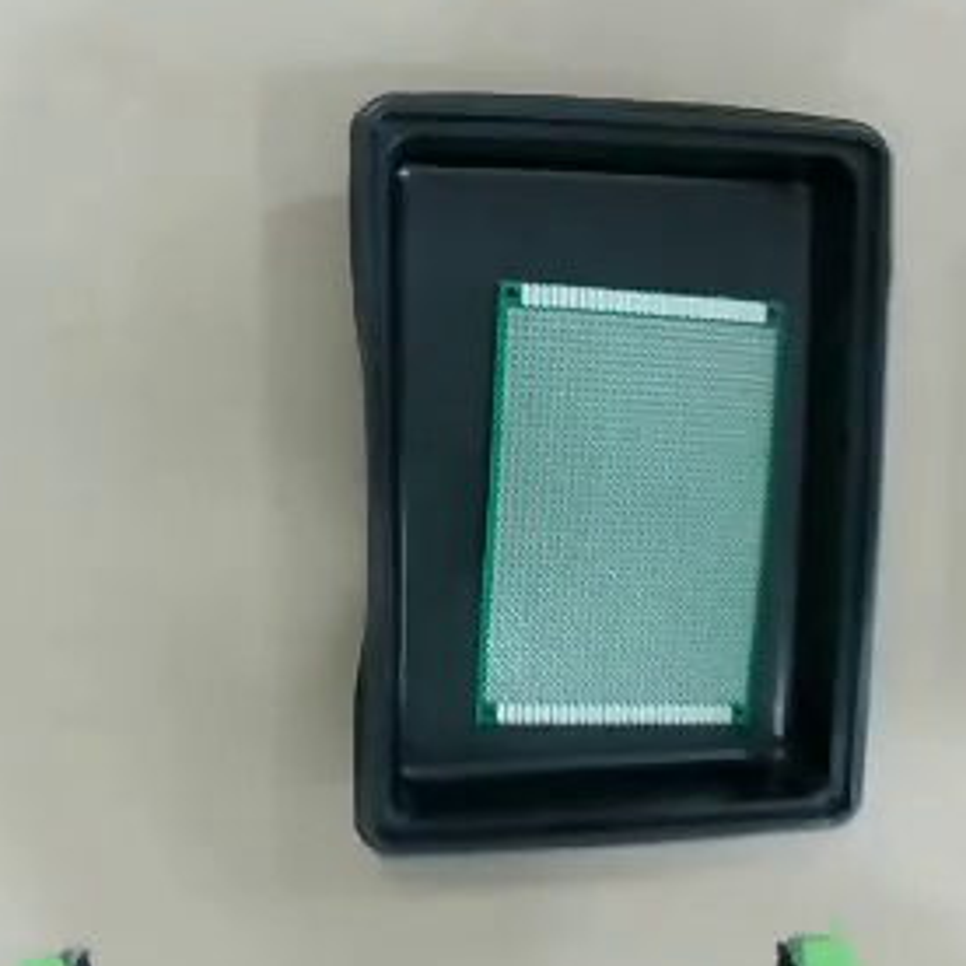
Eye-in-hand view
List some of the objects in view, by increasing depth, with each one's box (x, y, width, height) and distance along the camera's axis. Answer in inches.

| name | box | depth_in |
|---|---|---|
| black plastic tray | [350, 94, 539, 756] | 12.6 |
| green perforated circuit board | [480, 284, 300, 444] | 13.4 |

